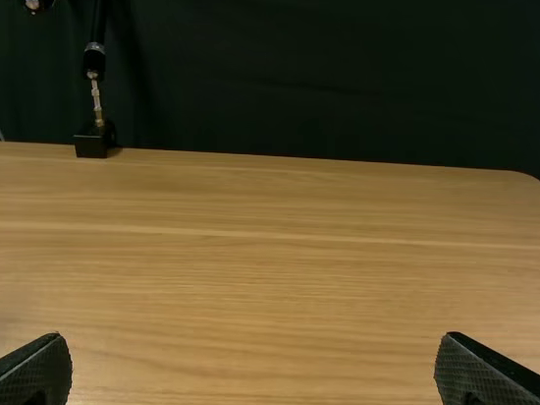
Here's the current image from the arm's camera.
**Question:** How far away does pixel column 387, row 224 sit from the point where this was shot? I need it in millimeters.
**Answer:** 464 millimetres

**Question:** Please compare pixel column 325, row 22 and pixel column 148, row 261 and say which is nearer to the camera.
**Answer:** pixel column 148, row 261

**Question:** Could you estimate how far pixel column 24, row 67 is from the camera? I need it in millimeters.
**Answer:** 612 millimetres

